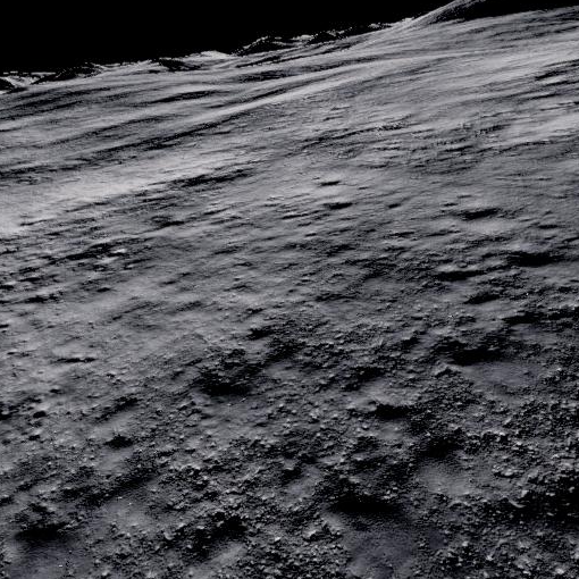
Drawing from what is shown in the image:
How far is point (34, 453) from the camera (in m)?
8.05

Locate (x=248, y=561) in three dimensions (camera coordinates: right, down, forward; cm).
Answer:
(-66, 439, 561)

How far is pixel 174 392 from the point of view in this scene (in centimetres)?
880

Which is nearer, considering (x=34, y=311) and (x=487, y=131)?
(x=34, y=311)

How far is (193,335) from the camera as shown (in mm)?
10461

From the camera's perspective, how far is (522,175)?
45.9 feet

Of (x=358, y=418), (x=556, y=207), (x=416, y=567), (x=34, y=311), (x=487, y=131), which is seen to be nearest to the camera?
(x=416, y=567)

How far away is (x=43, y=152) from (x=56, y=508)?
46.6 metres

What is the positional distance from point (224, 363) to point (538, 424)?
6.89m

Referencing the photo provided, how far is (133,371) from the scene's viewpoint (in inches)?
381

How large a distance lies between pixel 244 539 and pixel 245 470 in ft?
3.97

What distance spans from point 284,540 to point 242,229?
1248 cm

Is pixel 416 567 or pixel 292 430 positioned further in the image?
pixel 292 430

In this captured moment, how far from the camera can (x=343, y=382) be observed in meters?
8.04

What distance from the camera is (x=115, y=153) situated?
125 ft

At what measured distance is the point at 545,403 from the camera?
21.9 feet

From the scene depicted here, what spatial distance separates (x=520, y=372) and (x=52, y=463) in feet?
33.1

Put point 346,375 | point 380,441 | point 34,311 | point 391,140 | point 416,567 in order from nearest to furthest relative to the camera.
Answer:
point 416,567 → point 380,441 → point 346,375 → point 34,311 → point 391,140

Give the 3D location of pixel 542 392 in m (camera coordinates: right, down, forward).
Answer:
(4.98, 2.03, 6.87)

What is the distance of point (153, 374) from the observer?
31.0 feet

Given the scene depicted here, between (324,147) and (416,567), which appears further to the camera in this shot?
(324,147)

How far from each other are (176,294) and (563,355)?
11.0 meters

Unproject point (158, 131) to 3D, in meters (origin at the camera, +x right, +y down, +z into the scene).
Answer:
(-15.02, -18.09, 43.71)
